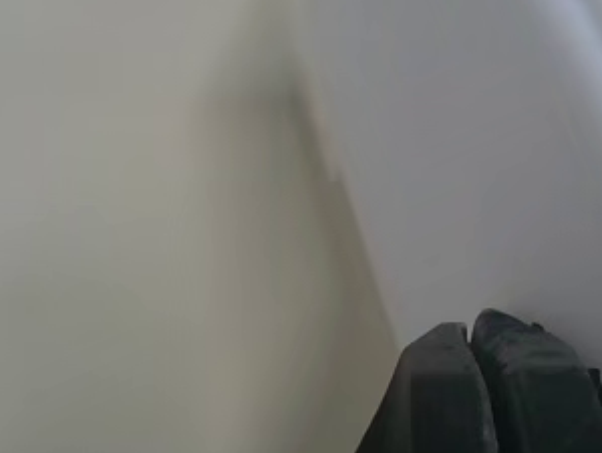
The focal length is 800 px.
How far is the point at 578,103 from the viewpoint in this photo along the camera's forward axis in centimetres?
8.2

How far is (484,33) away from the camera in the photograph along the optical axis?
0.097 meters

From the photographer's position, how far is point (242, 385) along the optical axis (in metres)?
0.150

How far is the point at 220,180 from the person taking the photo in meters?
0.180

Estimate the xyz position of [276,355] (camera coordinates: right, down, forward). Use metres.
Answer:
(-0.004, 0.025, 0.154)

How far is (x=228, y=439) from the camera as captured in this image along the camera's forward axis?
142 millimetres

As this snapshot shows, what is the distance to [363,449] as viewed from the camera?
2.71 inches

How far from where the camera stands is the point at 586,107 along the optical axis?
0.265 ft

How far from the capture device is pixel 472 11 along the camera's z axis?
99mm

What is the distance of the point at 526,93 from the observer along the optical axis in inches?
3.55
